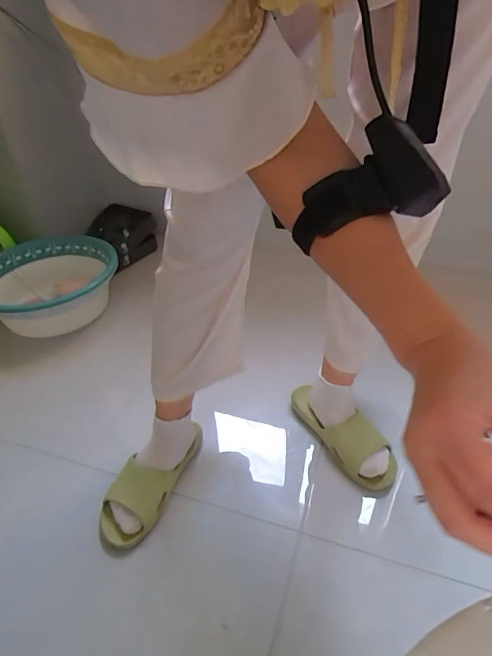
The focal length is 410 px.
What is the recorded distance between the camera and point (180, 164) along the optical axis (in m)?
0.296

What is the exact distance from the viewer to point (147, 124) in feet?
0.941

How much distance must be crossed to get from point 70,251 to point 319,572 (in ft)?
3.678

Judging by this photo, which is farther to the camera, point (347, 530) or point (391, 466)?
point (391, 466)

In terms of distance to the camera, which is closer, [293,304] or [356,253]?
[356,253]

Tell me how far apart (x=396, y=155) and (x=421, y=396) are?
0.163 m

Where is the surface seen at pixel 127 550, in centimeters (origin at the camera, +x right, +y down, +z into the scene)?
(-18.5, 34.8, 62.5)

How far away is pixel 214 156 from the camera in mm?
284

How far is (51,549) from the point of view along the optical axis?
3.220 feet

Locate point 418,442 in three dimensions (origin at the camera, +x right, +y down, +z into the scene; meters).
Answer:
(0.096, 0.064, 0.227)

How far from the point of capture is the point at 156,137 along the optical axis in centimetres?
28.7

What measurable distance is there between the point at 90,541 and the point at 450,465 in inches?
44.77

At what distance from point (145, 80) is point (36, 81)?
1.360 meters

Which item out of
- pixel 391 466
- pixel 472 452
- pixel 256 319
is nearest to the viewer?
pixel 472 452

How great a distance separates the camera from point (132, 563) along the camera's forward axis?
623 mm

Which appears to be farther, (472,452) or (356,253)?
(356,253)

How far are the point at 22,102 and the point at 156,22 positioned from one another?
4.311ft

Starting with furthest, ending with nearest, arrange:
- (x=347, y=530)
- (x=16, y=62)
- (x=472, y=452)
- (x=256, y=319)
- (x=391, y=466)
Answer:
(x=16, y=62) → (x=256, y=319) → (x=391, y=466) → (x=347, y=530) → (x=472, y=452)

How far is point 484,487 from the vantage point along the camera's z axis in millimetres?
194

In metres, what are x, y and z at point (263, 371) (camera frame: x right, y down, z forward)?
(0.038, 0.097, 0.898)

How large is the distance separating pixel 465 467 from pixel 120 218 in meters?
1.451

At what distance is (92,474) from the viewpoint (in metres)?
1.148

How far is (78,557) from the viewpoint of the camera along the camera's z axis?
103.2 cm
